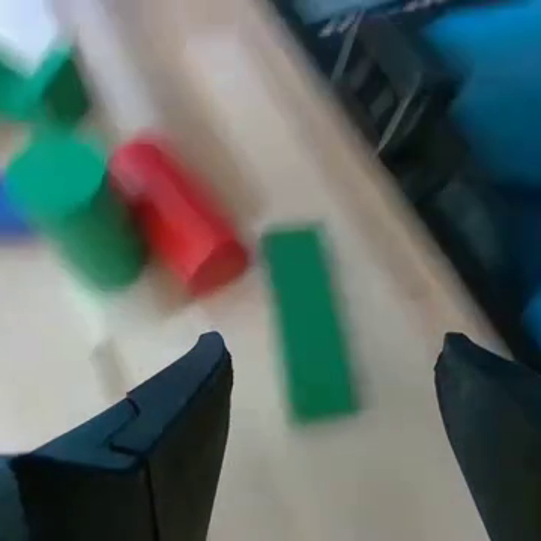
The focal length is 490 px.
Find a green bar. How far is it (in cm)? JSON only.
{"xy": [320, 388], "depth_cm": 16.7}
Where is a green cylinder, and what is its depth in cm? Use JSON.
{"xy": [57, 179], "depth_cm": 14.1}
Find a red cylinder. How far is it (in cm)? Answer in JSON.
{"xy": [187, 230], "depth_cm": 17.4}
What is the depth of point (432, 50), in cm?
18.5
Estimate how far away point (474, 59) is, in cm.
19.2
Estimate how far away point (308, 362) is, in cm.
17.1
